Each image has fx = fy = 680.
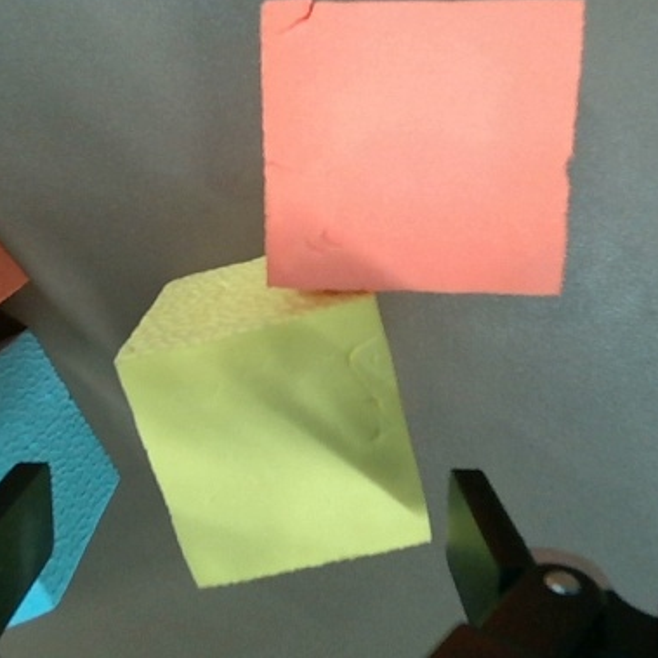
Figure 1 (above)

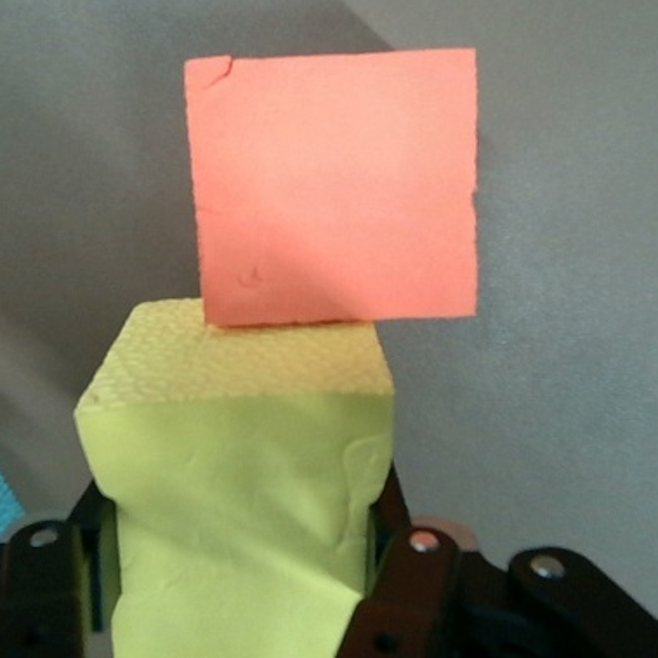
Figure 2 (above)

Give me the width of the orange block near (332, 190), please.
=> 62 millimeters
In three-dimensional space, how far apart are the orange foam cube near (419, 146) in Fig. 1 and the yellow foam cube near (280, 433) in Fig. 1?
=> 70 millimeters
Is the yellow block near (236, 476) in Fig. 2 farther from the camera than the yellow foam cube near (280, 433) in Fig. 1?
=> no
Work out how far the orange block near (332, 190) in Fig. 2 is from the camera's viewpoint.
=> 146 millimeters
